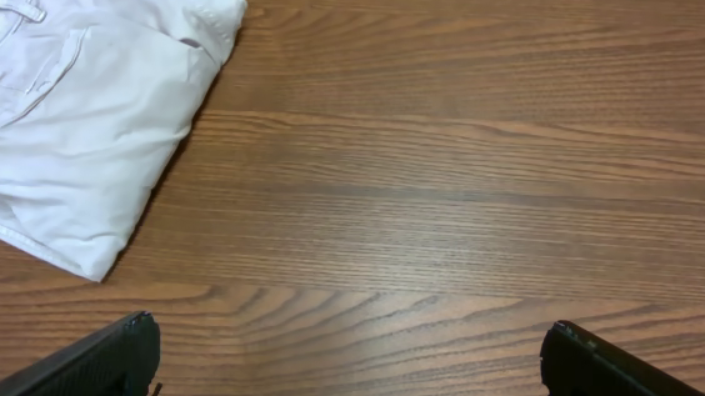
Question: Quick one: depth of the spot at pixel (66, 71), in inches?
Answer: 13.1

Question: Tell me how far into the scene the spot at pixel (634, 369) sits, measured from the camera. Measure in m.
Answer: 0.069

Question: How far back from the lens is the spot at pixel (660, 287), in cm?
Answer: 33.5

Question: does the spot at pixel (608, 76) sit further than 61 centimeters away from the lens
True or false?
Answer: False.

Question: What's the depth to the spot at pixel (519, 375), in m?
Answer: 0.311

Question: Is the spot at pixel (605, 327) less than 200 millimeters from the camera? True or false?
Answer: False.

